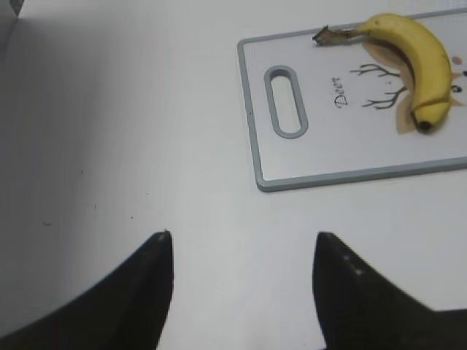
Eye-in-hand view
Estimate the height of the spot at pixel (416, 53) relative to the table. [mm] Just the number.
29
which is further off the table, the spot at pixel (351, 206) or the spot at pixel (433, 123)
spot at pixel (433, 123)
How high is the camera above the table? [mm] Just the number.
339
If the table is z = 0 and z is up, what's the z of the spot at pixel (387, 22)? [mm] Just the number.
33
